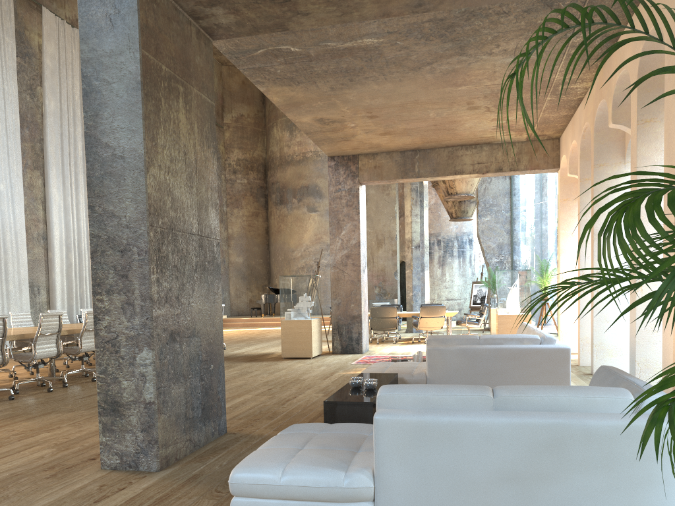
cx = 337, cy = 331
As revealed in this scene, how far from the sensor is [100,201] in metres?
3.83

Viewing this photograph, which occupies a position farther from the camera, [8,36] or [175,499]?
[8,36]

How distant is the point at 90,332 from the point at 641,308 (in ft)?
23.5

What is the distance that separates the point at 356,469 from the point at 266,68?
571cm

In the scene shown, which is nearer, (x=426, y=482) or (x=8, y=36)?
(x=426, y=482)

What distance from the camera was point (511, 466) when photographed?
7.96 feet

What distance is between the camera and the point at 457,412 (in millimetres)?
2523

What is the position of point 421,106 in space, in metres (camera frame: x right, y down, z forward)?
(1.21, -3.25, 8.37)

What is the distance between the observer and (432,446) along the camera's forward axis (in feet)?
8.19

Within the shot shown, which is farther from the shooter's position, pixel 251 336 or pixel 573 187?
pixel 251 336

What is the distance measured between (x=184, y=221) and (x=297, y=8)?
1.78m

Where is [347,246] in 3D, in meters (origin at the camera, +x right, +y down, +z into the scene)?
(0.19, -1.66, 11.28)

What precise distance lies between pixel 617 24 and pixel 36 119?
53.6ft

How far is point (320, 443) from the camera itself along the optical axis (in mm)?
3036

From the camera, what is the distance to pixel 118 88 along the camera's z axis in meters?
3.75

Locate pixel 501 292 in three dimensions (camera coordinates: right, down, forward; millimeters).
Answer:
(16565, -3940, 58347)

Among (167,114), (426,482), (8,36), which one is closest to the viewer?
(426,482)

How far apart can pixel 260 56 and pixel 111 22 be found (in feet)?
9.95

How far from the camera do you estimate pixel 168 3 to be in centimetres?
405

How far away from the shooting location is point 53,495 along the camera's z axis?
344 cm

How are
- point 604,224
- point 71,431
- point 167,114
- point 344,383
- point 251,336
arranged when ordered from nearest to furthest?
point 604,224, point 167,114, point 71,431, point 344,383, point 251,336

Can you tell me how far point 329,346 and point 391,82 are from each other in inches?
268

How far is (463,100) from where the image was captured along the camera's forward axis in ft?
26.8
